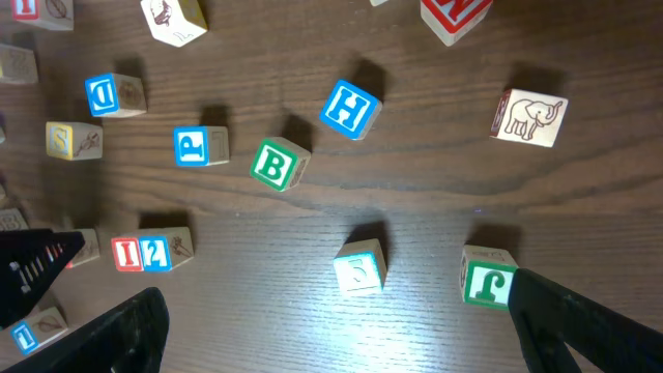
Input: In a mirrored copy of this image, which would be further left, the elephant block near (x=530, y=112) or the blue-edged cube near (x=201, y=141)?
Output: the elephant block
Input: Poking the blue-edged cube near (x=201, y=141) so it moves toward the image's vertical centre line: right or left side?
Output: left
